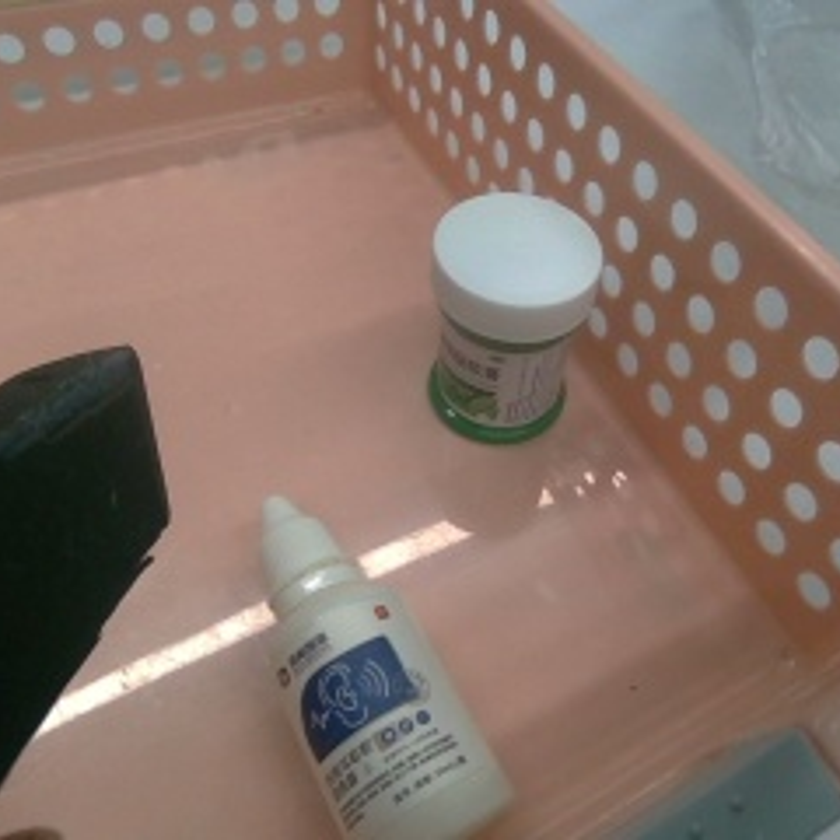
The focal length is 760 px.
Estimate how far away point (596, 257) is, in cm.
17.8
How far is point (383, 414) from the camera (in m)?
0.213
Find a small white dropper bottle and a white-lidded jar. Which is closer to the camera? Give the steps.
Small white dropper bottle: pixel (372, 698), depth ≈ 13.8 cm
White-lidded jar: pixel (512, 316), depth ≈ 16.9 cm
Depths: 13.8 < 16.9
Answer: small white dropper bottle
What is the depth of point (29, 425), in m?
0.065
